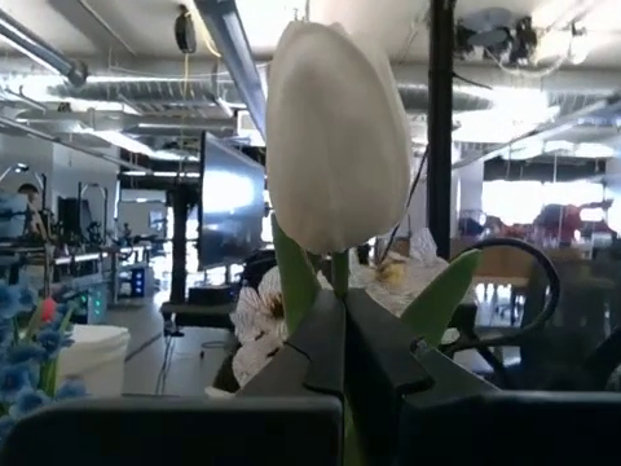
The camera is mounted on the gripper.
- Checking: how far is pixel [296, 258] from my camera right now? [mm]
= 118
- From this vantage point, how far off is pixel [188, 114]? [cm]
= 526.2
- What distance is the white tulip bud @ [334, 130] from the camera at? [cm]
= 9.8
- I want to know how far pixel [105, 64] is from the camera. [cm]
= 424.0
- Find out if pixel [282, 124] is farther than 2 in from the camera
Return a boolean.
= True
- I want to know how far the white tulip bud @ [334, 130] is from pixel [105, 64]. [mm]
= 4941
